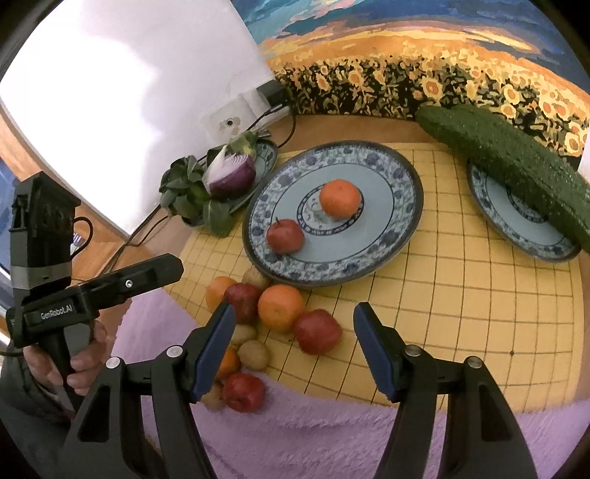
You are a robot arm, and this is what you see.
Which should you avoid if you want the larger object, the small red fruit at <285, 236> or the large blue-patterned plate at <369, 155>?
[a] the large blue-patterned plate [b] the small red fruit
=> [b] the small red fruit
Which one could be packed into the other's tight-fitting case, the small red fruit at <285, 236> or the large blue-patterned plate at <369, 155>?
[a] the small red fruit [b] the large blue-patterned plate
=> [a] the small red fruit
